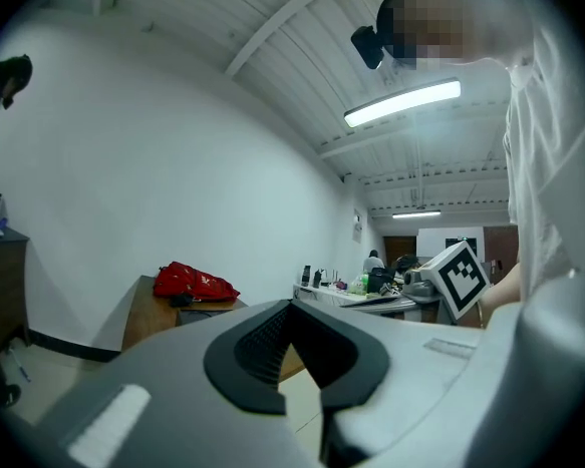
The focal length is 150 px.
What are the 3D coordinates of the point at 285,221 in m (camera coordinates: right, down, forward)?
(-0.076, -0.131, 1.638)

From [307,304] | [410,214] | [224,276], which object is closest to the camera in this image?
[307,304]

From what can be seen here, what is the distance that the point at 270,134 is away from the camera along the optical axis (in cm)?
146.2

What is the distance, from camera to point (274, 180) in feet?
4.976

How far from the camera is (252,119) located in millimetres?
1273

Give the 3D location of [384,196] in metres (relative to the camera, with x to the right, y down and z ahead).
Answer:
(2.355, -0.929, 3.498)

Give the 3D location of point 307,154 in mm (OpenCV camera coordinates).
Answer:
(222, -1115, 1979)

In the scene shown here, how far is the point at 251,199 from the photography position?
131.1cm

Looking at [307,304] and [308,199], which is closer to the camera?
[307,304]

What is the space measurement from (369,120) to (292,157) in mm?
951

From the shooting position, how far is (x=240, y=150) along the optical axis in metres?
1.200

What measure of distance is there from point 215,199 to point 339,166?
2394mm

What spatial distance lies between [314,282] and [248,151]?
1549mm

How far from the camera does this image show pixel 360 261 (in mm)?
2915

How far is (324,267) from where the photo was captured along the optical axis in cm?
223.5

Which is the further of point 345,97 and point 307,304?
point 345,97

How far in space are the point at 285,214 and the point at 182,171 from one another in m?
1.067

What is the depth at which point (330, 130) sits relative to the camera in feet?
6.105

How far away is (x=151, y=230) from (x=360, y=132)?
251.8cm

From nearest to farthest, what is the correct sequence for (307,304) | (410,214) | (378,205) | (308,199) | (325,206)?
(307,304) < (308,199) < (325,206) < (410,214) < (378,205)

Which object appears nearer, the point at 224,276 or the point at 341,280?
the point at 224,276

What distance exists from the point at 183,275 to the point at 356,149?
2686mm

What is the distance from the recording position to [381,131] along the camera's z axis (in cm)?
156.3
